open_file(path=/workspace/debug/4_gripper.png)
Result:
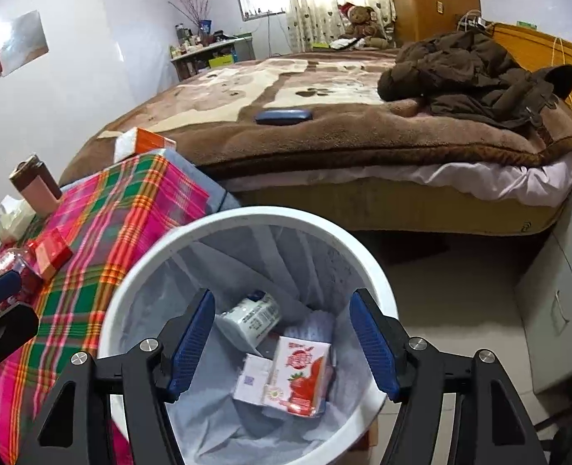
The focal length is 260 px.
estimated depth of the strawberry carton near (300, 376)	20.3cm.
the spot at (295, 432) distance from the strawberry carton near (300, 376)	8.9cm.
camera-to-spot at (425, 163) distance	43.4cm.
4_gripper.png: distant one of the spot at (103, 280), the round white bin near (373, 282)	The spot at (103, 280).
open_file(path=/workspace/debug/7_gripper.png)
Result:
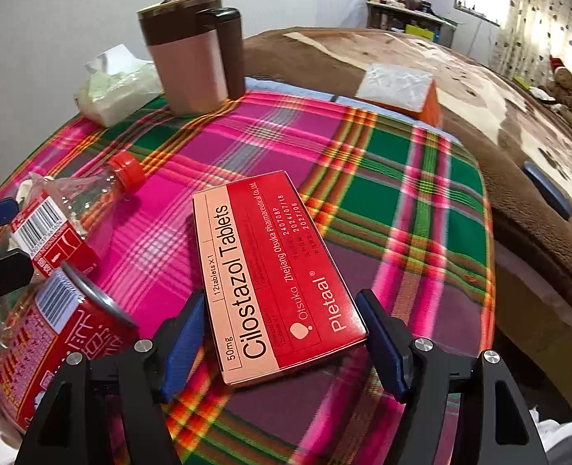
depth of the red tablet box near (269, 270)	11.1cm.
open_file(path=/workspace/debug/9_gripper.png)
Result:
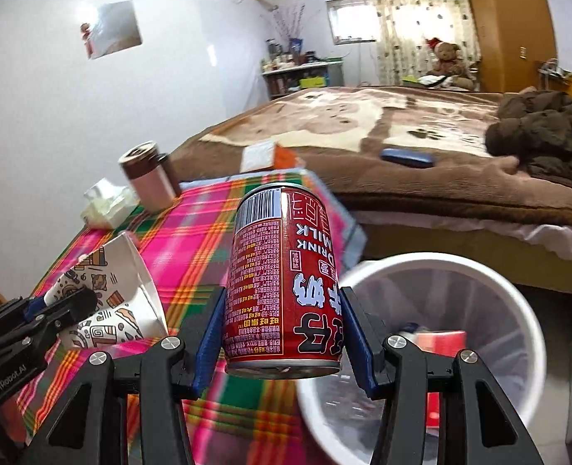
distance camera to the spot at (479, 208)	42.0cm.
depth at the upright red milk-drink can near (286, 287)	9.1cm.
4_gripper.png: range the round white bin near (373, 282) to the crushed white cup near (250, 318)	14.0cm.
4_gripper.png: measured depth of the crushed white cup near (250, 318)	25.6cm.
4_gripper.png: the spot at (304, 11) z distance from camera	170.8cm.
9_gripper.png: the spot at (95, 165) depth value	110.9cm.
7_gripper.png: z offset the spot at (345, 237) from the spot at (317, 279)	3.8cm.
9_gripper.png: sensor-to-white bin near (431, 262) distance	25.2cm.
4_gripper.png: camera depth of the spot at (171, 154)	45.4cm.
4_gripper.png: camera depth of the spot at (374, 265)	18.1cm.
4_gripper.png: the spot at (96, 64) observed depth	115.0cm.
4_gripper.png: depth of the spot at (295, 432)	21.4cm.
